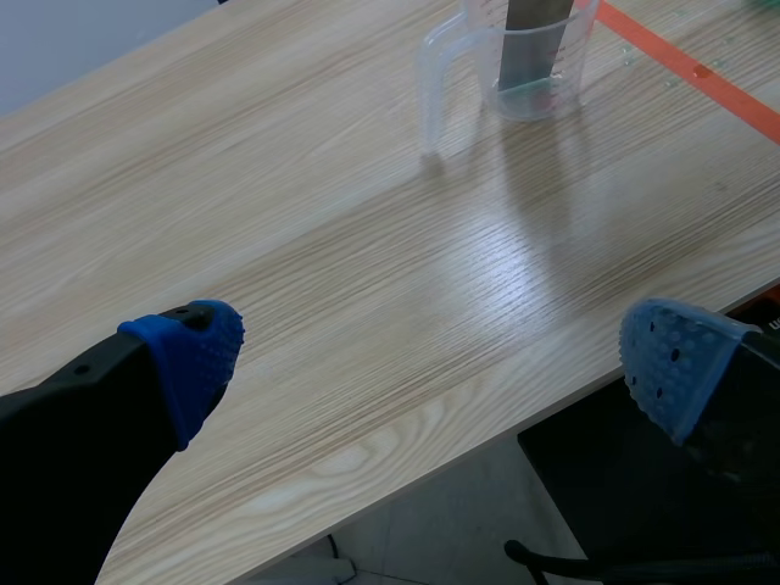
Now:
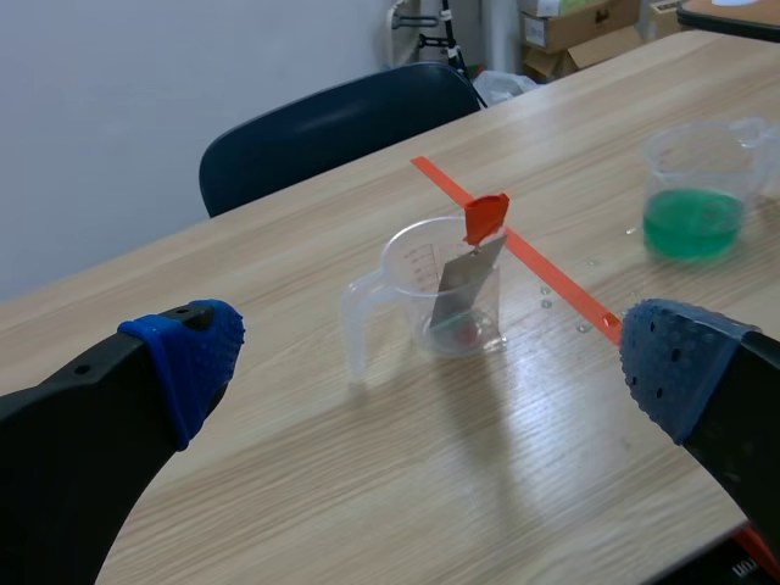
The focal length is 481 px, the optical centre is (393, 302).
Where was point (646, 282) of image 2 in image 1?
[742, 29]
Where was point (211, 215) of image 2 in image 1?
[220, 3]
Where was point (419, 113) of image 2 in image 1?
out of view
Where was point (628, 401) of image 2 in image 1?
[722, 149]
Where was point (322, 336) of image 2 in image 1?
[382, 114]
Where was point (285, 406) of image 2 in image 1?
[357, 183]
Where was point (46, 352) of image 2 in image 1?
[78, 158]
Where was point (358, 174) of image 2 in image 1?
out of view
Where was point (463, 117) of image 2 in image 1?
out of view
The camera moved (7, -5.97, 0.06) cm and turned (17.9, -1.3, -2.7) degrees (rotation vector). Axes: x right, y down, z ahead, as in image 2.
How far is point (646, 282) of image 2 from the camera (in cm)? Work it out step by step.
Match in image 1: (742, 29)
Lens distortion: small
With the camera's turn undone = (742, 29) rotated by (-17.9, 1.3, 2.7) degrees = (728, 215)
Disparity in x = 728 − 646 = 82 px
Pixels from centre = 728 − 393 = 335 px
Depth = (focal length × move right − pixels from centre × move ahead) / disparity = (481 × 7 − 335 × 0.06) / 82 = (3367 − 20.1) / 82 = 3346.9 / 82 = 40.8 cm
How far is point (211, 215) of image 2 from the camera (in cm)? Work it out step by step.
Match in image 1: (220, 3)
Lens distortion: small
With the camera's turn undone = (220, 3) rotated by (-17.9, 1.3, 2.7) degrees = (262, 177)
Disparity in x = 262 − 211 = 51 px
Pixels from centre = 262 − 393 = -131 px
Depth = (focal length × move right − pixels from centre × move ahead) / disparity = (481 × 7 − (-131) × 0.06) / 51 = (3367 − (-7.86)) / 51 = 3374.86 / 51 = 66.2 cm
